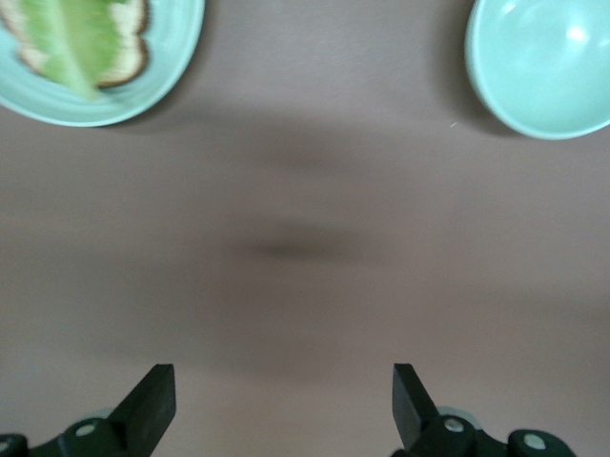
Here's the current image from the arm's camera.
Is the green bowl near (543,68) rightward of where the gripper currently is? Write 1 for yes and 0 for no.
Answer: 1
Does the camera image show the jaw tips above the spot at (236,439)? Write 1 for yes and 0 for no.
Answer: 1
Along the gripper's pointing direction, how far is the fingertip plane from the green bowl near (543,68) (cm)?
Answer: 12.6
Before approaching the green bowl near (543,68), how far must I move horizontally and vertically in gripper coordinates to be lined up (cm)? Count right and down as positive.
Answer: [18.6, -17.5]
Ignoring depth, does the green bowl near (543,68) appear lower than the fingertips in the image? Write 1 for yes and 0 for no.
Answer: 0
